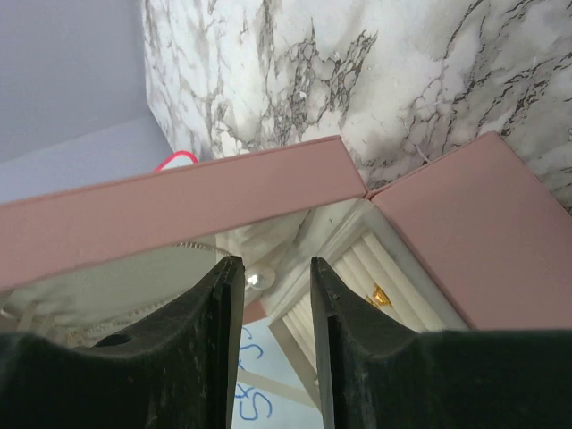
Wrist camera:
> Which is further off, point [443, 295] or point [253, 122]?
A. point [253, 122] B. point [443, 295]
A
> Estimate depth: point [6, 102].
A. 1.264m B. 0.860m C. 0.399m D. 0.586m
D
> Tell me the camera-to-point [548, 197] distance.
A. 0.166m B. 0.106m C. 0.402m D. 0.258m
A
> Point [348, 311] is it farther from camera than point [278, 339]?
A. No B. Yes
A
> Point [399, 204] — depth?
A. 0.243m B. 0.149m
B
